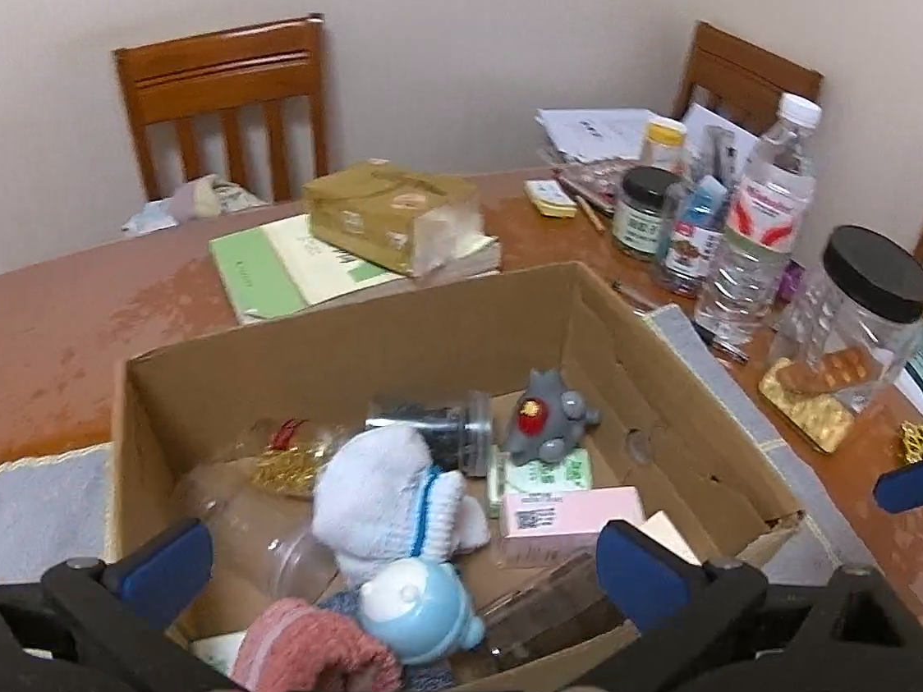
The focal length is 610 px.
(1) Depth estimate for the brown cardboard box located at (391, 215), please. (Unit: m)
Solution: roughly 0.475 metres
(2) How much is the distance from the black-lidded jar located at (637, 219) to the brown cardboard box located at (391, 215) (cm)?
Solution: roughly 25.0 centimetres
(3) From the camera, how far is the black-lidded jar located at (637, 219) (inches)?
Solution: roughly 21.7 inches
